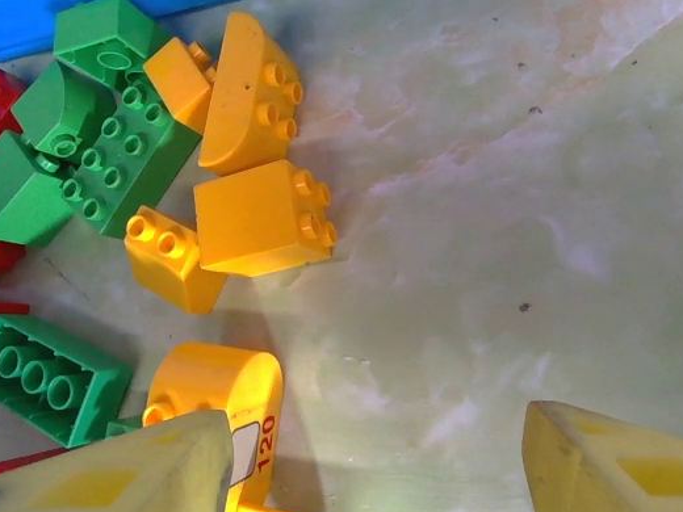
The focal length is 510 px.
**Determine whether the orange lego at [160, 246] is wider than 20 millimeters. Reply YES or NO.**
YES.

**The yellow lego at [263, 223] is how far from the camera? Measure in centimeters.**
17.7 centimeters.

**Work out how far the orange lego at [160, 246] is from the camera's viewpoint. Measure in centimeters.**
18.7 centimeters.

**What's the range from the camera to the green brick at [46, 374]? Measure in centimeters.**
20.6 centimeters.

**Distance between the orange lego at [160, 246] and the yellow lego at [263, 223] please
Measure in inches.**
1.6 inches.

